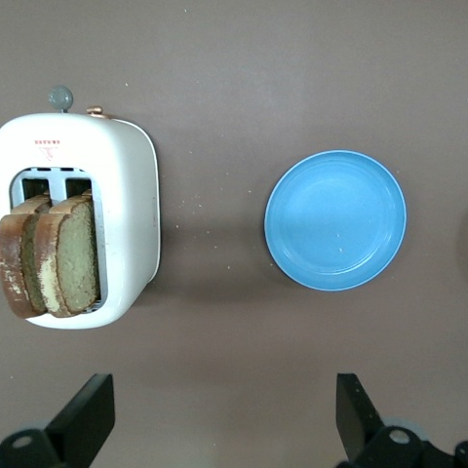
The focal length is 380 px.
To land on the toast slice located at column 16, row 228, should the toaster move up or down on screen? Down
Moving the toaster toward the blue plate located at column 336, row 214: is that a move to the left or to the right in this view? Right
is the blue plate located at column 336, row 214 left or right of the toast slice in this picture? Right
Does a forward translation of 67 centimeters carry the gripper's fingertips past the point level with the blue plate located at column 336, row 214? Yes
